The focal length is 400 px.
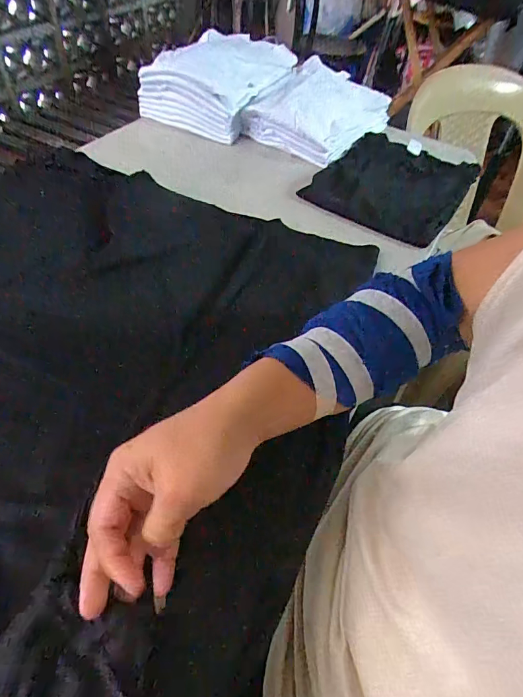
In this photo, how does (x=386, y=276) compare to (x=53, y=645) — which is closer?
(x=53, y=645)

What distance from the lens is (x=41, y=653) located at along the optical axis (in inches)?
9.59

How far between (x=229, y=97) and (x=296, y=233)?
311 mm

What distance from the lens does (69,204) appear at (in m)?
0.533

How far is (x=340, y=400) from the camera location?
32.0 cm

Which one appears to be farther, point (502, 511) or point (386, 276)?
point (386, 276)

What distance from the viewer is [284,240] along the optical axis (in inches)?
22.55

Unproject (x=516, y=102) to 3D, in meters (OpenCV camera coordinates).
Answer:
(0.660, -0.636, 1.039)

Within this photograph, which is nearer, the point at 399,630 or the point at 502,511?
the point at 502,511

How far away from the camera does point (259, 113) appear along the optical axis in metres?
0.738

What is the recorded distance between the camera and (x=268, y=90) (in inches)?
29.19

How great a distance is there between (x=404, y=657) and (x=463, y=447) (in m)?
0.155

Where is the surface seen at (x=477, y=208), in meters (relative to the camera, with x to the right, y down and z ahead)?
(0.671, -0.436, 1.247)

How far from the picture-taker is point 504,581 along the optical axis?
236mm

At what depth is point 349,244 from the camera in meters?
0.576

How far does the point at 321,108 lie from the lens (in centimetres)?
73.0

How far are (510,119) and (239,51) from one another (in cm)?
78.7

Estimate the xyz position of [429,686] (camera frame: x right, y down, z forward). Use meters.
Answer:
(0.107, 0.216, 0.257)

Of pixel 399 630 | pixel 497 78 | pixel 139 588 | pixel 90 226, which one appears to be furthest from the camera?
pixel 497 78

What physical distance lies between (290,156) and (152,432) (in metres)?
0.632

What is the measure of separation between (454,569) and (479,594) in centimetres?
2.2

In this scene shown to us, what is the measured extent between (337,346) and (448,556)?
0.549ft

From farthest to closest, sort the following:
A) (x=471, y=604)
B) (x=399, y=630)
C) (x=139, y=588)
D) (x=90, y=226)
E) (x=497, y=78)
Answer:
(x=497, y=78) > (x=90, y=226) > (x=399, y=630) > (x=471, y=604) > (x=139, y=588)
